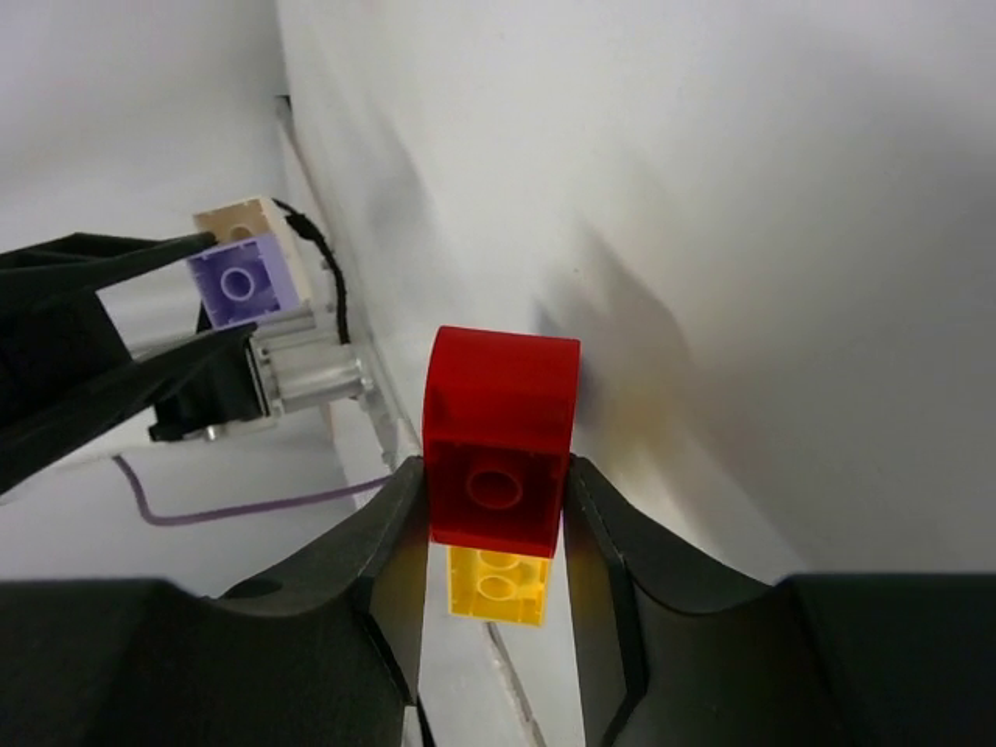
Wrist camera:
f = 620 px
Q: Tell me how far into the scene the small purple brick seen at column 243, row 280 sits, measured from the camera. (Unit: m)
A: 0.248
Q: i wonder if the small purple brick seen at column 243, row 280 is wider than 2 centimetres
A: yes
